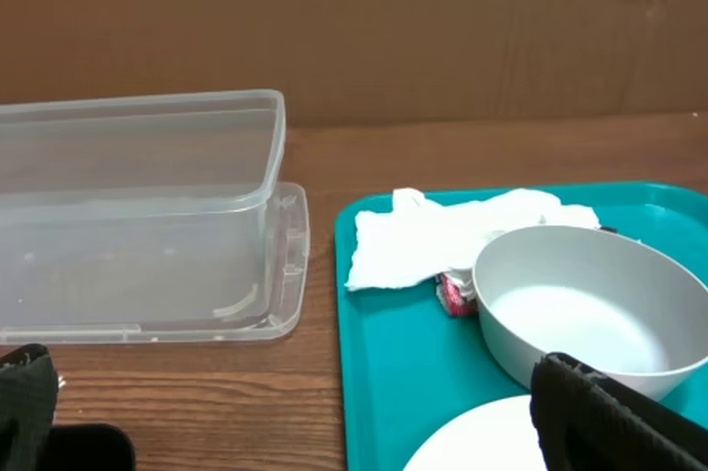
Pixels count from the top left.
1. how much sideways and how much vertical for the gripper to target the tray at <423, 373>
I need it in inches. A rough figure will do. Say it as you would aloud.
Three inches to the right; six inches down.
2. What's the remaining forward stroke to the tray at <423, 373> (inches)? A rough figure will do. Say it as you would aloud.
Six inches.
